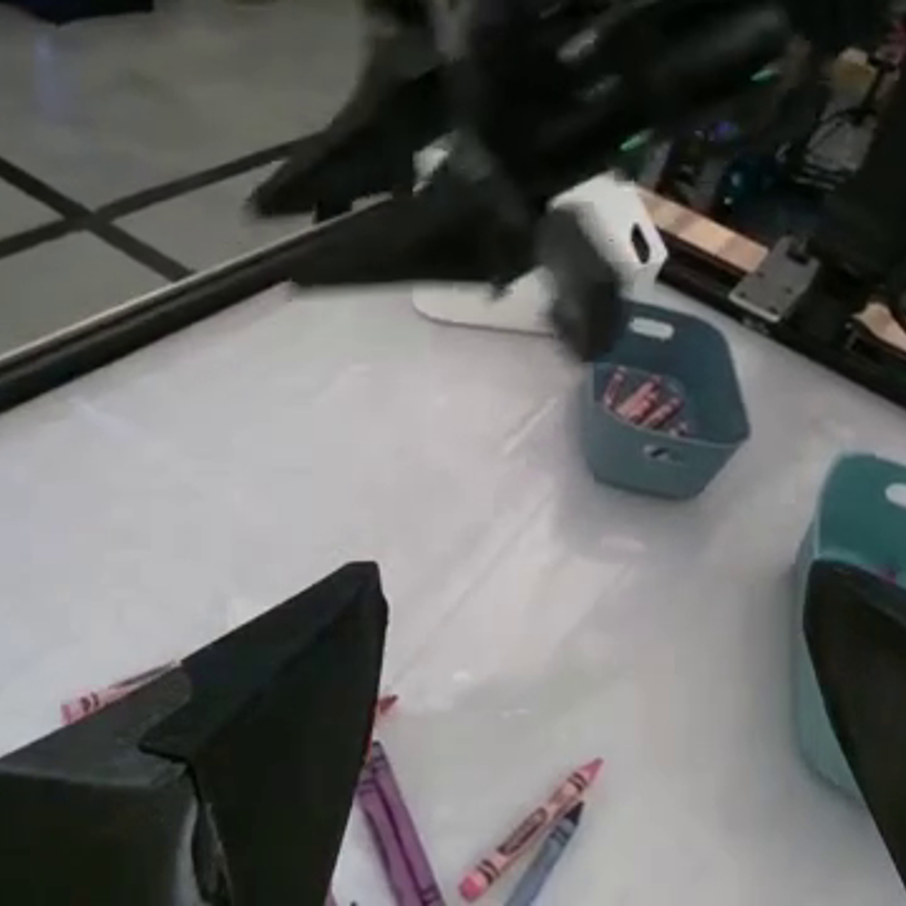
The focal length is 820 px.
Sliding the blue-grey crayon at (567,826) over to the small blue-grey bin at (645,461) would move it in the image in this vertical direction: up.
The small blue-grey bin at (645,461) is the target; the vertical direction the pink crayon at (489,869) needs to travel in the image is up.
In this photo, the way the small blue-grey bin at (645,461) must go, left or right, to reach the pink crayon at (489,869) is left.
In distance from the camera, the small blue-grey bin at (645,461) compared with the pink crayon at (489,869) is farther.
